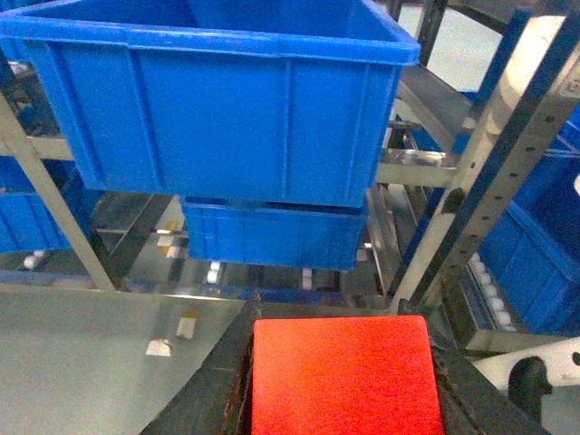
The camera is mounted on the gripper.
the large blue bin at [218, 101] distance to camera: 0.327 m
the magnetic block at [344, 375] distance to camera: 0.067 m
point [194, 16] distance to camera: 0.689 m
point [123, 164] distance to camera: 0.378 m
